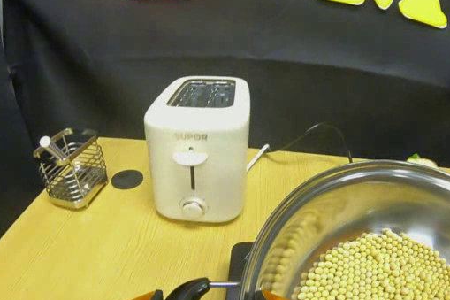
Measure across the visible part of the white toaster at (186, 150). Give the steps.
True size: about 11.3 cm
Opposite edges: (148, 150), (248, 150)
Apparent size = 248 - 148 = 100 px
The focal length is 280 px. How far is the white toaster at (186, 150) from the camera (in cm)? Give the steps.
Distance from the camera = focal length * true size / apparent size = 280 * 11.3 / 100 = 31.6 cm
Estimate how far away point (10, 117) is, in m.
0.512
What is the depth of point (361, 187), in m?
0.220
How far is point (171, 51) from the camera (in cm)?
52.5
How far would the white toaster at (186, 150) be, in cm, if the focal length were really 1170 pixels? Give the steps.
Distance from the camera = focal length * true size / apparent size = 1170 * 11.3 / 100 = 132.2 cm
